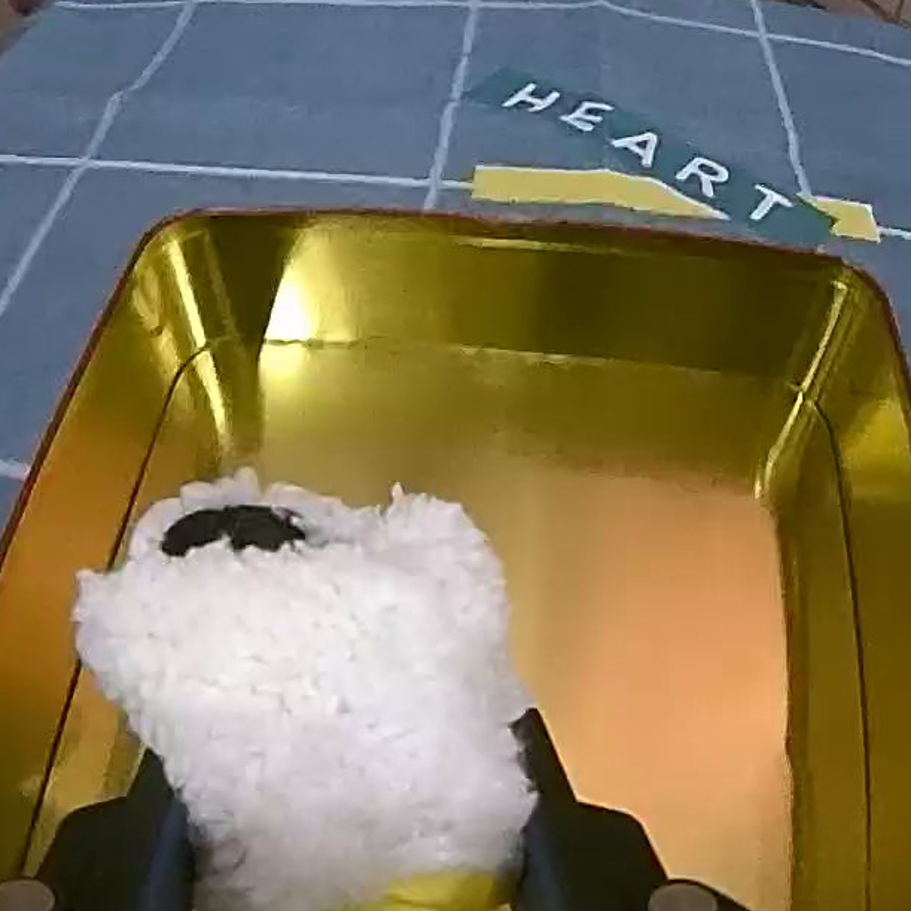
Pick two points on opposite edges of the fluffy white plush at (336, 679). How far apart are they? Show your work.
Real span ≈ 4.8 cm
Edges: (145, 744), (506, 623)
Span in pixels = √((506 - 145)² + (744 - 623)²) = 381 px
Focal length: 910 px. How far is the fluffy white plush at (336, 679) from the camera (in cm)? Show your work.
Distance = focal length × real span / span in pixels = 910 × 4.8 / 381 = 11.5 cm
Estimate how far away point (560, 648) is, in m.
0.19
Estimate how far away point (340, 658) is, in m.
0.11
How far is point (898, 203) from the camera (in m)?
0.26
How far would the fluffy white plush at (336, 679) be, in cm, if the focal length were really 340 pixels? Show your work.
Distance = focal length × real span / span in pixels = 340 × 4.8 / 381 = 4.3 cm
